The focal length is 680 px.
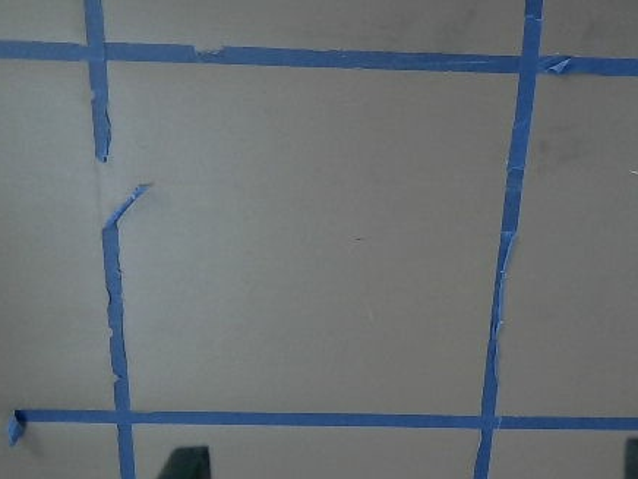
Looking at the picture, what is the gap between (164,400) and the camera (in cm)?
46.4

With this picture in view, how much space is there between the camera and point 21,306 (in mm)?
442

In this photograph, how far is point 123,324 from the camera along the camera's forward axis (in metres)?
0.444

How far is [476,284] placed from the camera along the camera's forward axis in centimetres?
42.8

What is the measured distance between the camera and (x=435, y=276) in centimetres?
42.7

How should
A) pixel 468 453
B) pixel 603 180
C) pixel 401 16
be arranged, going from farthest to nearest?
pixel 468 453, pixel 603 180, pixel 401 16

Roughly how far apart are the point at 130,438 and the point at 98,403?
3.3 cm

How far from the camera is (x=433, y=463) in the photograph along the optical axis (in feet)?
1.563

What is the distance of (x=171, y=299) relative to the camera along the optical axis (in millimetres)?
438

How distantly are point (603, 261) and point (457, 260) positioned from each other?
9.3 centimetres

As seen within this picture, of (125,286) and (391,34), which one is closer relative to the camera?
(391,34)

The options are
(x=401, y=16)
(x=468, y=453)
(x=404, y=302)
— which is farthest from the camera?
(x=468, y=453)

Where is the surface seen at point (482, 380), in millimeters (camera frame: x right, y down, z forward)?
(109, 94, 452)

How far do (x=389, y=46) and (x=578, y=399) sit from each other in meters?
0.268

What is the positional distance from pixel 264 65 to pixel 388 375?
8.48 inches

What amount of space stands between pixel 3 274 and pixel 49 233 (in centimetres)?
4.2

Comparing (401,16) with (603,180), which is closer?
(401,16)

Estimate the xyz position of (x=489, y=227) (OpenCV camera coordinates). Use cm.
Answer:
(10.5, -0.7, 41.4)

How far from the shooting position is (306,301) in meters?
0.435

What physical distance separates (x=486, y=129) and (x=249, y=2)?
15.3 cm

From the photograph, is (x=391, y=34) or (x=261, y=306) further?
(x=261, y=306)

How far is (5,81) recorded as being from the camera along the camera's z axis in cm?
39.2

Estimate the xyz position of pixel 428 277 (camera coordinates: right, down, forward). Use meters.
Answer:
(0.069, 0.024, 0.427)
